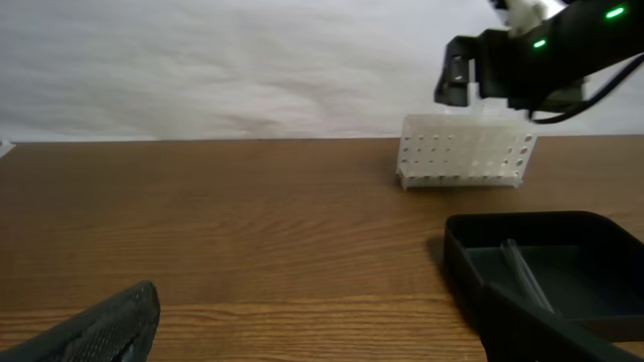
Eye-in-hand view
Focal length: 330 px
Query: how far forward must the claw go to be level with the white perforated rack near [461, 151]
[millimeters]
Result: Roughly 363 millimeters
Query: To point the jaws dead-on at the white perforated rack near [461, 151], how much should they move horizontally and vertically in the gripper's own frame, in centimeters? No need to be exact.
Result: 19 centimeters to the right and 9 centimeters down
